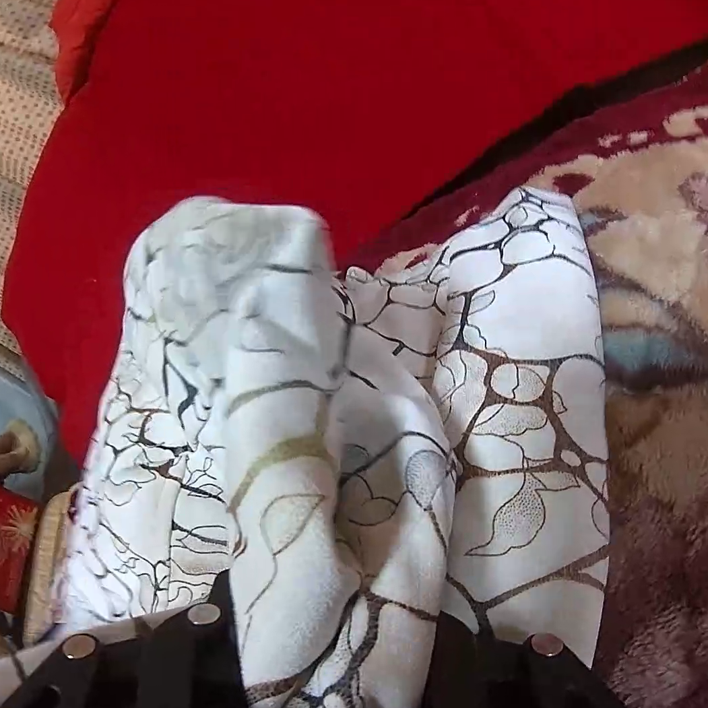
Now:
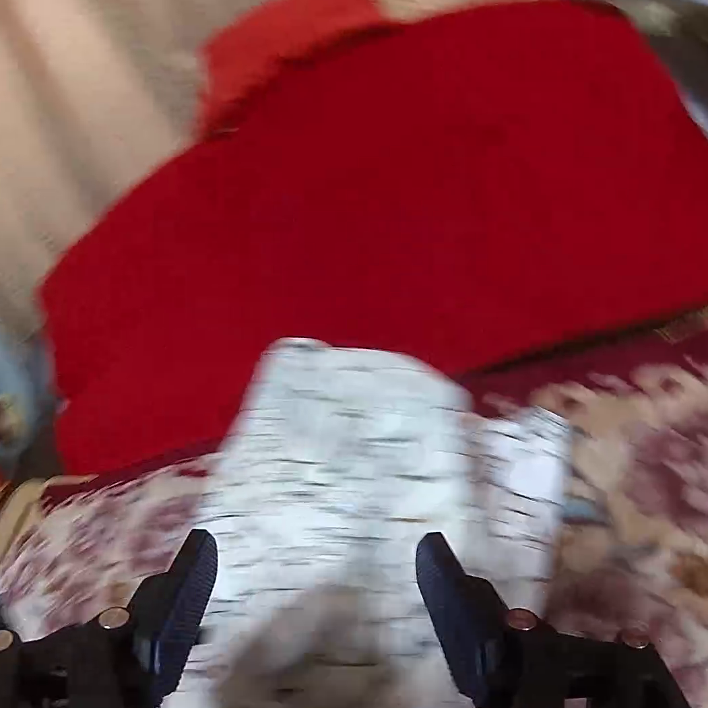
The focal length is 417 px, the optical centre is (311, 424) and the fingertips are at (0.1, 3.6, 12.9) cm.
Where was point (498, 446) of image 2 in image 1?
[467, 273]
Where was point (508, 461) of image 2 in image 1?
[484, 292]
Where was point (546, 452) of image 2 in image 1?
[553, 256]
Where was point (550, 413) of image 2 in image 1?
[545, 193]
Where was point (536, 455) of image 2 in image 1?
[535, 266]
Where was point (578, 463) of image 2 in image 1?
[615, 264]
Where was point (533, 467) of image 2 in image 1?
[530, 290]
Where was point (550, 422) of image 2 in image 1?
[550, 205]
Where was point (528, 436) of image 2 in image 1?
[518, 237]
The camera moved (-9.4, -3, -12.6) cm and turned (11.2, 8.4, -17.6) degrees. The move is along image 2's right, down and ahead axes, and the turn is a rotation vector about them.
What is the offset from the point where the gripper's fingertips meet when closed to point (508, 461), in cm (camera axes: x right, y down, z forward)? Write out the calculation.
In image 1: (484, 292)
Lens distortion: too large to triangulate
Depth by eye: about 27.7 cm
Right of the camera: about 14.3 cm
Down from the camera: about 2.7 cm
Offset = (right, down, depth) - fingertips = (14.3, 2.7, 27.7) - (0.1, 3.6, 12.9) = (14.2, -0.9, 14.8) cm
Between the fingers? no
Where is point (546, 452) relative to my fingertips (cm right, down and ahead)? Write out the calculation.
In image 1: (553, 256)
Lens distortion: too large to triangulate
Depth by eye: about 26.7 cm
Right of the camera: about 17.1 cm
Down from the camera: about 2.0 cm
Offset = (right, down, depth) - fingertips = (17.1, 2.0, 26.7) - (0.1, 3.6, 12.9) = (17.0, -1.6, 13.8) cm
Between the fingers? no
